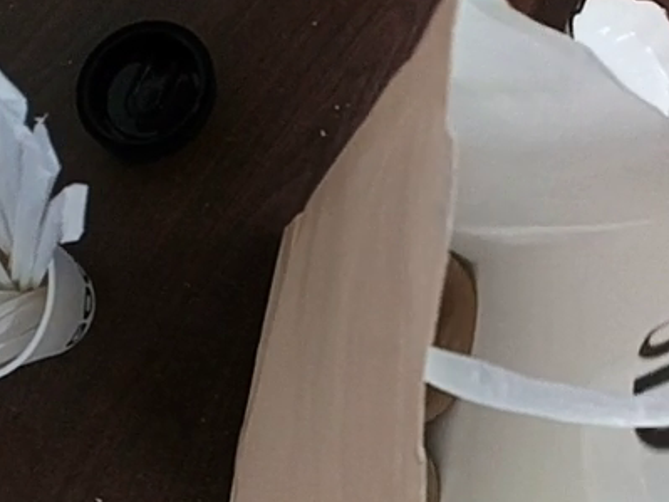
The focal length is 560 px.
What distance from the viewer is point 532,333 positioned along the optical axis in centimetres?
25.9

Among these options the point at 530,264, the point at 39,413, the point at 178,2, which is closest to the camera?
the point at 530,264

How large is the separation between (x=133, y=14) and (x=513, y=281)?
31.9 centimetres

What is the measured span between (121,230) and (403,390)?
294 millimetres

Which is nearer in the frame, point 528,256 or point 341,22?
point 528,256

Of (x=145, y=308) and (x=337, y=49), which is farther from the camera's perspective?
(x=337, y=49)

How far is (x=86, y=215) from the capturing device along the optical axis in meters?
0.346

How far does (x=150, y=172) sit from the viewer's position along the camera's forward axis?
0.356 metres

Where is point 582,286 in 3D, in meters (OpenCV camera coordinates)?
(0.109, 0.015, 0.231)

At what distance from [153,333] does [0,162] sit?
0.182 metres

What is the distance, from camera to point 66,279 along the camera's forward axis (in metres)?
0.264

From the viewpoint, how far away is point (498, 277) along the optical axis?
0.965 ft

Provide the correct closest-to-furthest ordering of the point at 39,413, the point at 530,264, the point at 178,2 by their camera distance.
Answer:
1. the point at 530,264
2. the point at 39,413
3. the point at 178,2

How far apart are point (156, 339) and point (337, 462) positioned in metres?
0.238

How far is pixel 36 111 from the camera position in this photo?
1.158 ft

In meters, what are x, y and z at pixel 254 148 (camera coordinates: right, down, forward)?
(-0.053, -0.067, 0.367)

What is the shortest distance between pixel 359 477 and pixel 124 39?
32.0 cm

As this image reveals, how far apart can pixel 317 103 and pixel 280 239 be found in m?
0.098

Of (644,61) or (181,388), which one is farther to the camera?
(644,61)

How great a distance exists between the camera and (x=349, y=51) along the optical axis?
0.388 metres

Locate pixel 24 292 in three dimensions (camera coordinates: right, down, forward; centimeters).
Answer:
(-17.0, 2.0, 27.8)

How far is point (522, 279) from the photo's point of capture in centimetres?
27.4

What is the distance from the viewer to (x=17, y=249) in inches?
9.26
